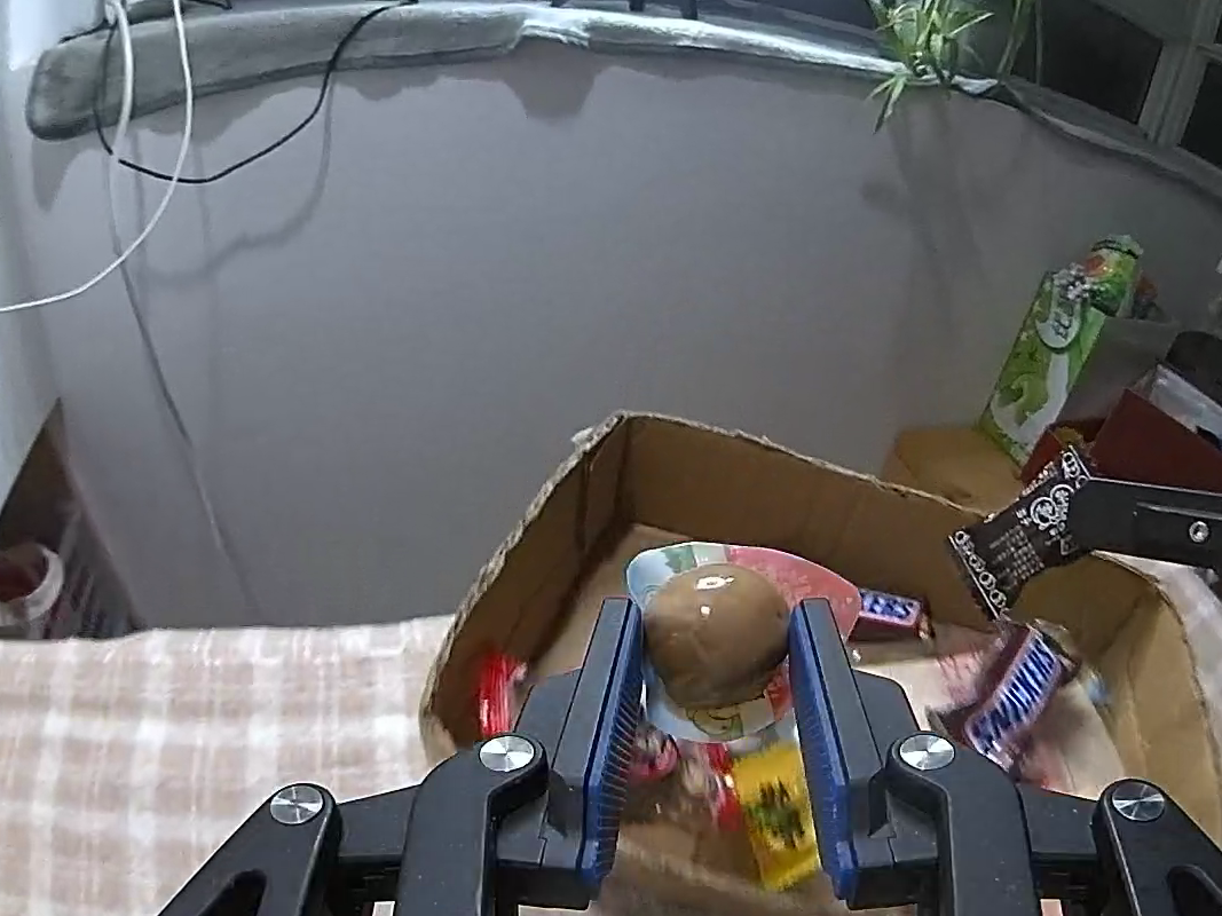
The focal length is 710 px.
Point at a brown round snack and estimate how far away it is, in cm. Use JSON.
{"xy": [714, 620], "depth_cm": 11.5}
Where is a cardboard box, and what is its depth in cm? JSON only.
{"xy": [644, 480], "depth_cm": 30.3}
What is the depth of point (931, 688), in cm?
22.2
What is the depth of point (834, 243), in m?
0.677
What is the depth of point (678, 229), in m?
0.609
